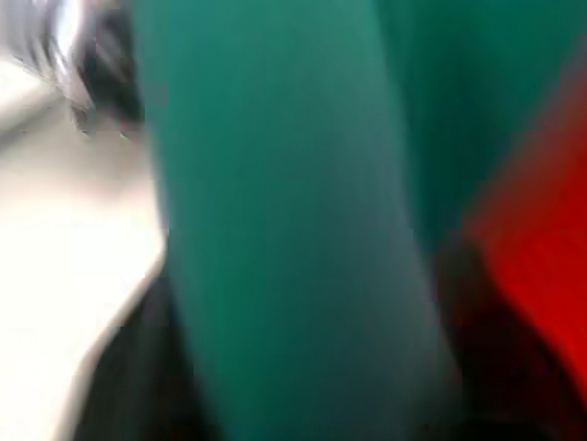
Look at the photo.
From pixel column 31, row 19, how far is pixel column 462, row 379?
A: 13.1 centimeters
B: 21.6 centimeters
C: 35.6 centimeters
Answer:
C
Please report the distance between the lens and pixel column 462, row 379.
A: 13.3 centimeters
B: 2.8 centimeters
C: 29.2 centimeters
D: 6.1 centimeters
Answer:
D
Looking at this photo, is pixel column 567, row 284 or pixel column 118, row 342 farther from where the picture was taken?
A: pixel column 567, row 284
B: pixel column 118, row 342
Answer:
A
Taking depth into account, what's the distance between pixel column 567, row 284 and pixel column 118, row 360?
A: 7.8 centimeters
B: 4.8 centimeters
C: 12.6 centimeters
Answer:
A
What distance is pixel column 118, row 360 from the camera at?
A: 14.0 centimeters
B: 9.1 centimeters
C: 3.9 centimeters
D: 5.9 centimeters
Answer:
D
